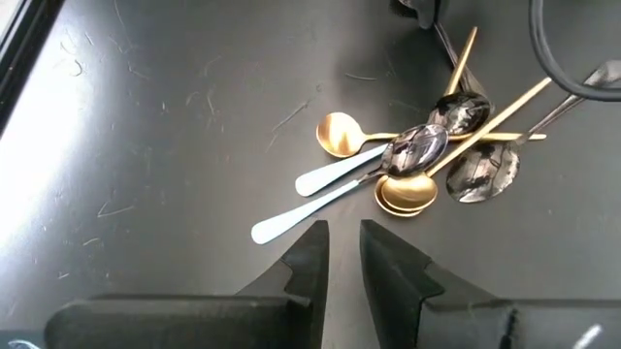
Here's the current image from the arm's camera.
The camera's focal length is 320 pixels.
For alignment with the dark spoon handle @ x=604, y=77, how should the TCP move across and up or down in its own frame? A rough figure will do.
217 mm right, then 47 mm up

How far away along the pointing direction is the dark spoon handle @ x=604, y=77 from the gripper fingertips? A rough figure will do.
159 mm

